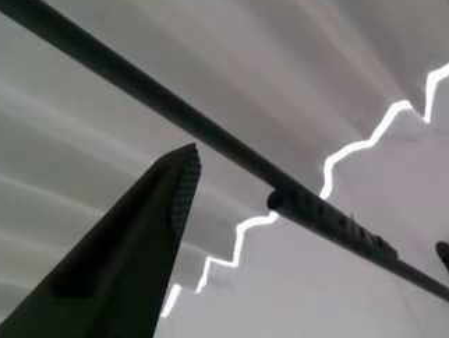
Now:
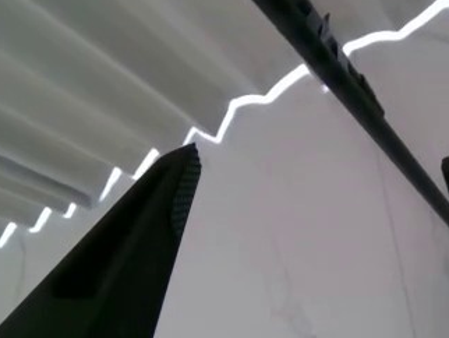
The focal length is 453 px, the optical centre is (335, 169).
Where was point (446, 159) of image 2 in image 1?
[439, 244]
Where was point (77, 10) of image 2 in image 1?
[102, 195]
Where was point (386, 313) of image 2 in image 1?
out of view
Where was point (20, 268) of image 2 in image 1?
out of view
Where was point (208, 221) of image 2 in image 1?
out of view
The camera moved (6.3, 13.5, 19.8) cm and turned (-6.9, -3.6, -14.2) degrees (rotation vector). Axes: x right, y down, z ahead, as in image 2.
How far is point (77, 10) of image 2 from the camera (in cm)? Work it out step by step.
Same point in image 1: (102, 195)
Lens distortion: small
Without the rotation = (102, 195) rotated by (6.9, 3.6, 14.2) degrees = (142, 88)
Disparity in y = 88 − 10 = 78 px
Pixels from centre = 88 − 169 = -81 px
Depth = (focal length × move down − pixels from centre × move ahead) ÷ disparity = (453 × 13.5 − (-81) × 19.8) ÷ 78 = (6115.5 − (-1603.8)) ÷ 78 = 7719.3 ÷ 78 = 99.0 cm
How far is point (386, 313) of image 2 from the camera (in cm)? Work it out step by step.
Same point in image 1: out of view, so can't triangulate
Estimated depth ≈ 86.3 cm
